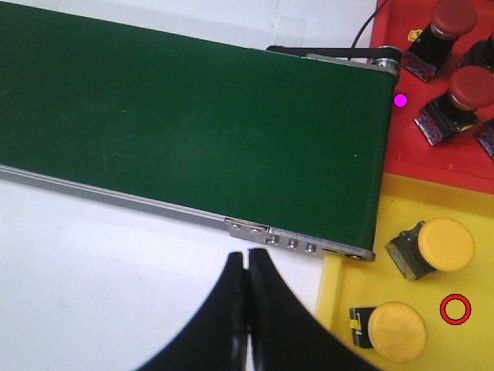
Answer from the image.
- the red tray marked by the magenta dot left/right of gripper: right
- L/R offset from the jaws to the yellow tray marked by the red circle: 6.9 in right
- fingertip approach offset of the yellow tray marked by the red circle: 6.6 in
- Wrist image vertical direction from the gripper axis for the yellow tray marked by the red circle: down
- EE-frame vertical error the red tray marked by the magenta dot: 0.3 in up
